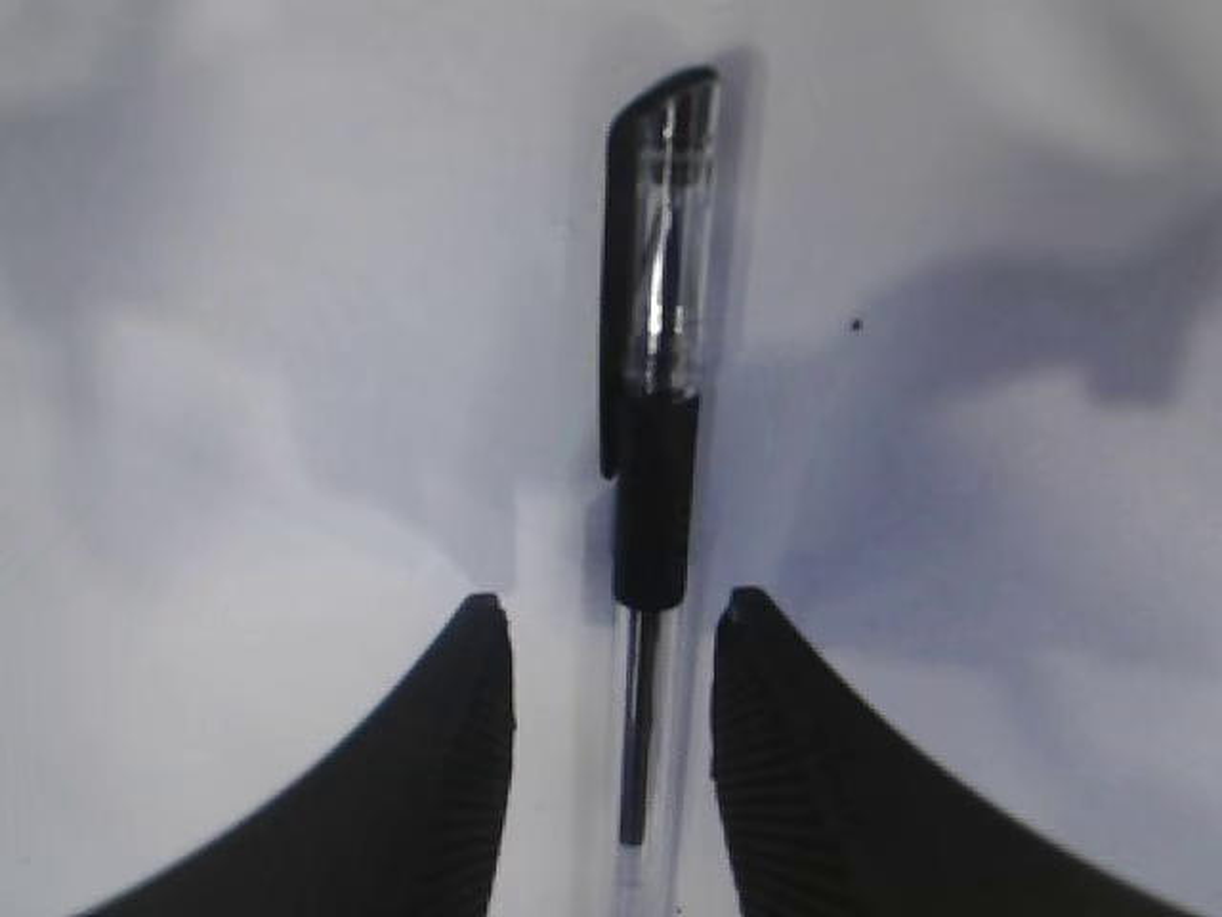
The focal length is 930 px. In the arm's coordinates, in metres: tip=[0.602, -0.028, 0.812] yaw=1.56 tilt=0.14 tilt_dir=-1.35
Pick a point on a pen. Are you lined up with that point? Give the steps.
Pen: at (659, 142)
Where the gripper would land: (610, 591)
Error right in the image ≈ 0.004 m
Error up in the image ≈ 0.058 m
Image right, in the arm's axes = (cos(yaw), sin(yaw)) = (cos(1.56), sin(1.56)) = (0.011, 1.000)
Image up, in the arm's axes = (-sin(yaw), cos(yaw)) = (-1.000, 0.011)
Move = error right × image right + error up × image up = 0.004 × (0.011, 1.000) + 0.058 × (-1.000, 0.011) = (-0.058, 0.005) m
Goal = tip + move = (0.602, -0.028) + (-0.058, 0.005) = (0.544, -0.023) m
Distance to move = √((-0.058)² + 0.005²) = 0.058 m
Lined up (within 0.02 m)? 0.058 ≥ 0.02, so no
